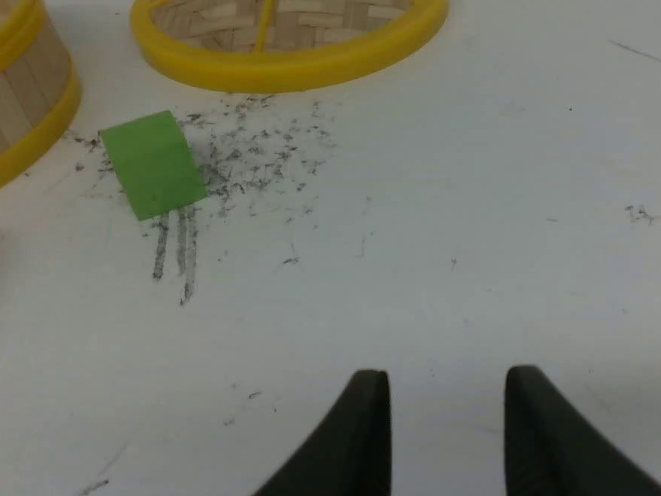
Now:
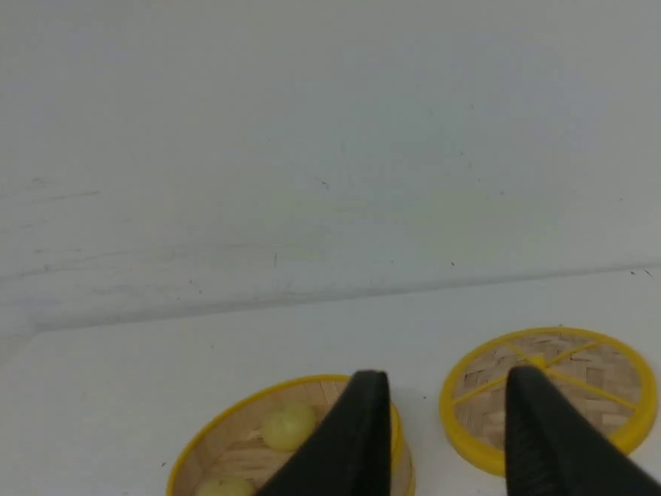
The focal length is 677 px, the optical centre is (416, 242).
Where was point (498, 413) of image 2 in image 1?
[216, 9]
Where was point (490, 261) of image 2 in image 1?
out of view
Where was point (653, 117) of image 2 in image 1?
out of view
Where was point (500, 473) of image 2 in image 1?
[212, 86]
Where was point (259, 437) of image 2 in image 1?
out of view
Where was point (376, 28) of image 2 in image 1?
out of view
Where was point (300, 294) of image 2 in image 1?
out of view
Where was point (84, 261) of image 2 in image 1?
out of view
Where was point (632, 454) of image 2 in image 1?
[406, 59]
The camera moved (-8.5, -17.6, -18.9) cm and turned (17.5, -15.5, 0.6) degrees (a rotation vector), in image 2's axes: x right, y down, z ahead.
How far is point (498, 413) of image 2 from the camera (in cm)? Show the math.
In image 1: (216, 9)
Lens distortion: small
With the camera's turn undone = (216, 9) rotated by (-17.5, 15.5, -0.6) degrees = (410, 231)
Shift in y = 231 - 413 = -182 px
Pixels from centre = 231 - 242 = -11 px
Depth = (focal length * move down - pixels from centre * move ahead) / shift = (677 * (-17.6) - (-11) * (-18.9)) / (-182) = (-11915.2 - 207.9) / (-182) = -12123.1 / (-182) = 66.6 cm
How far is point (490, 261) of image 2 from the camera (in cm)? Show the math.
In image 1: out of view, so can't triangulate
Estimated depth ~ 96.7 cm
